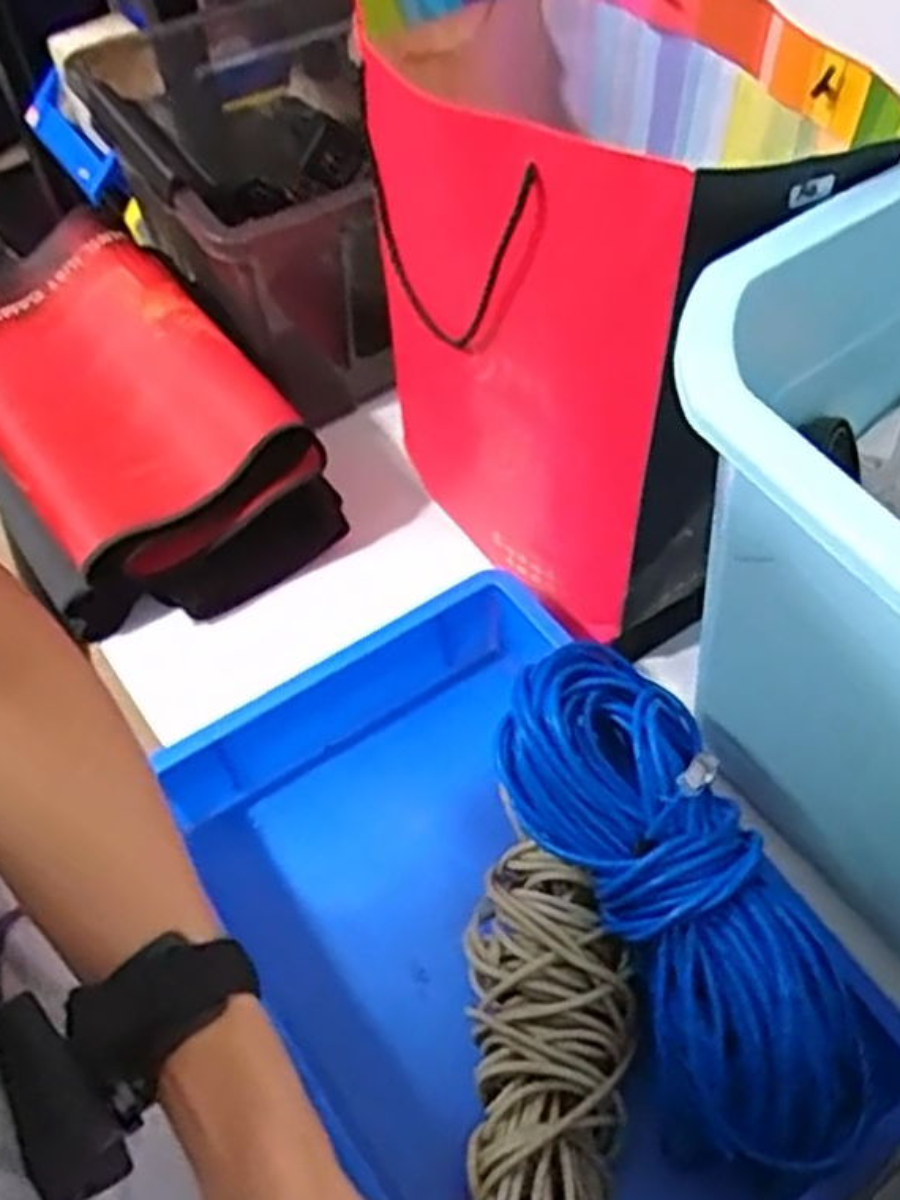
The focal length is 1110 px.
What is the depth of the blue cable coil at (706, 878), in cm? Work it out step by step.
Opposite edges: (558, 648), (822, 1174)
Physical size ≈ 33.3 cm
Apparent size = √((822 - 558)² + (1174 - 648)²) = 589 px
Depth = focal length · physical size / apparent size = 1110 · 33.3 / 589 = 62.8 cm
